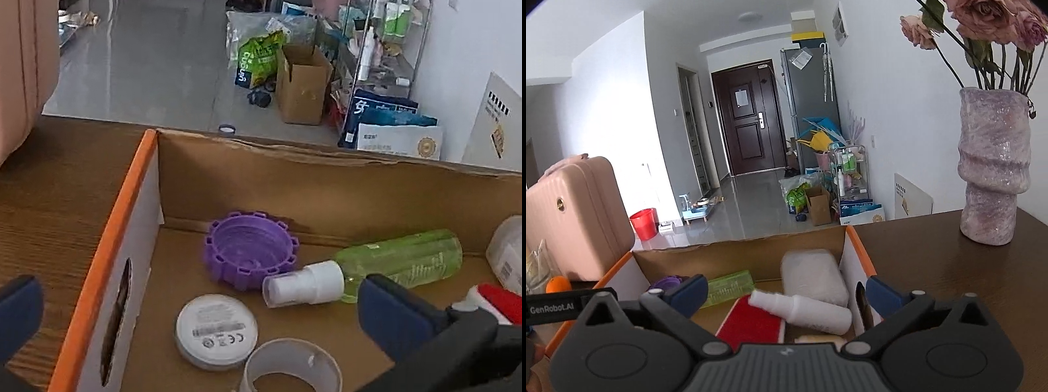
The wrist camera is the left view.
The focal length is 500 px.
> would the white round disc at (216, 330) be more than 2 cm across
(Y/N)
Y.
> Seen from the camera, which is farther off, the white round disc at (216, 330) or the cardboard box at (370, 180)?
For the white round disc at (216, 330) versus the cardboard box at (370, 180), the deeper object is the cardboard box.
